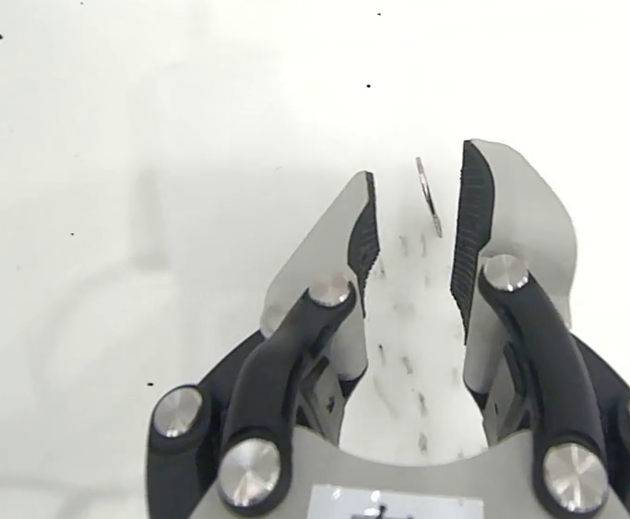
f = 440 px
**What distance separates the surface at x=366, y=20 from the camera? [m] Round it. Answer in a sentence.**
In this image, the depth of the surface at x=366, y=20 is roughly 0.14 m.

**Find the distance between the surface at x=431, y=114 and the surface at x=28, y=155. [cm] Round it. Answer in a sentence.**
The vector from the surface at x=431, y=114 to the surface at x=28, y=155 has a length of 14 cm.

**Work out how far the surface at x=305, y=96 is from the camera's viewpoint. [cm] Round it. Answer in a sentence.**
The surface at x=305, y=96 lies at roughly 15 cm from the camera.

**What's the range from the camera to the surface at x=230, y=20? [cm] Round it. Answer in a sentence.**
Looking through the camera, the surface at x=230, y=20 is about 14 cm away.

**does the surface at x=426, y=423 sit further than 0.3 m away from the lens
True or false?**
False.

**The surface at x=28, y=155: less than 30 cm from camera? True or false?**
True.

